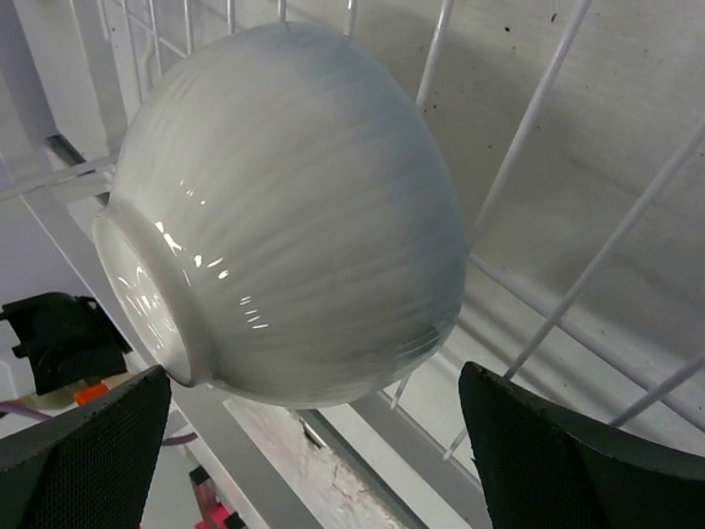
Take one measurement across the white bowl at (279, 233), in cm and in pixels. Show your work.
Physical span ≈ 9.7 cm
Edges: (199, 51), (356, 396)
Apparent span = √((356 - 199)² + (396 - 51)²) = 379 px
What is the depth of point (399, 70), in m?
0.168
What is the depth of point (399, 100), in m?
0.114
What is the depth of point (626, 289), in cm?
14.2
